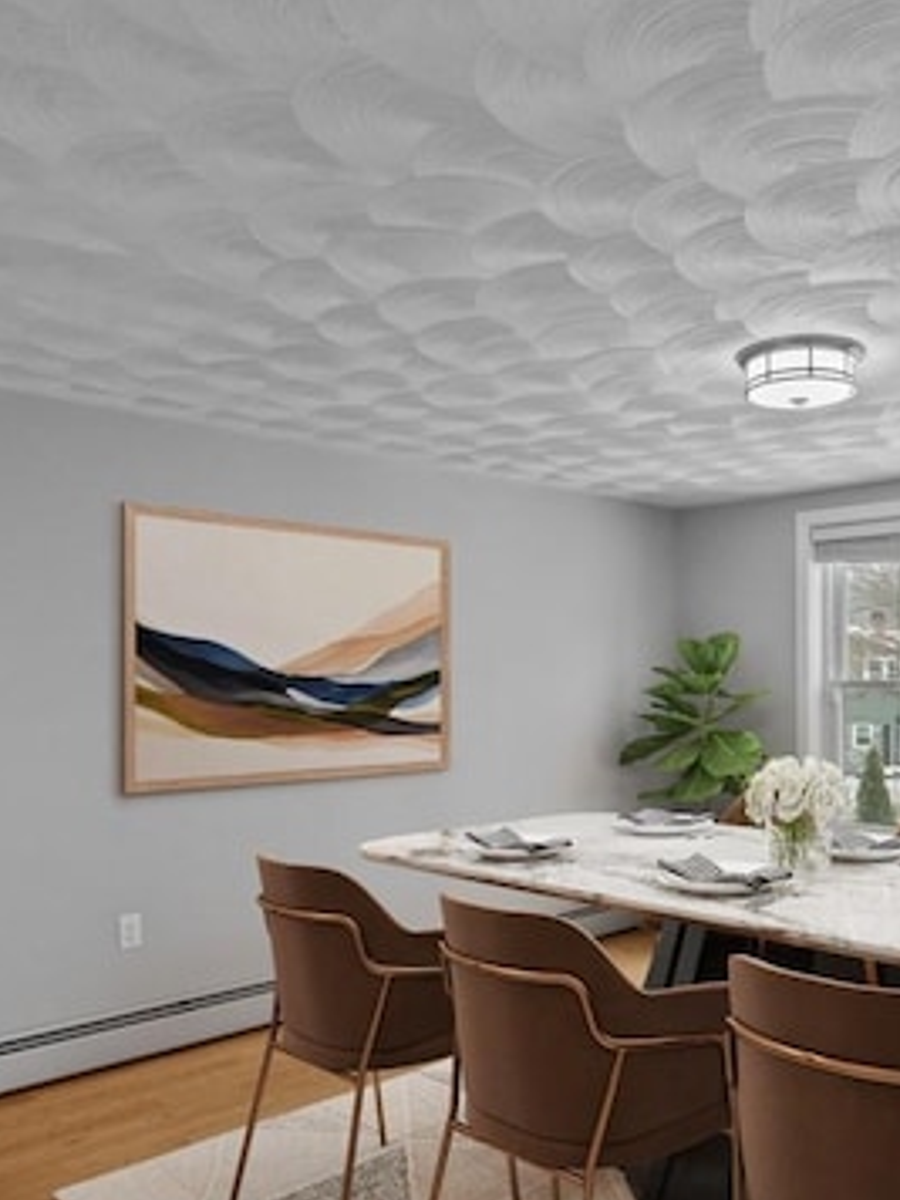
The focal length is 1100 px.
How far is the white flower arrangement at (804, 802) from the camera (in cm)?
265.2
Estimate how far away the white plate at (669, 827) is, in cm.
338.1
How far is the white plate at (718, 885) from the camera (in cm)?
241.0
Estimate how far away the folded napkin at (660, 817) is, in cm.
349.0
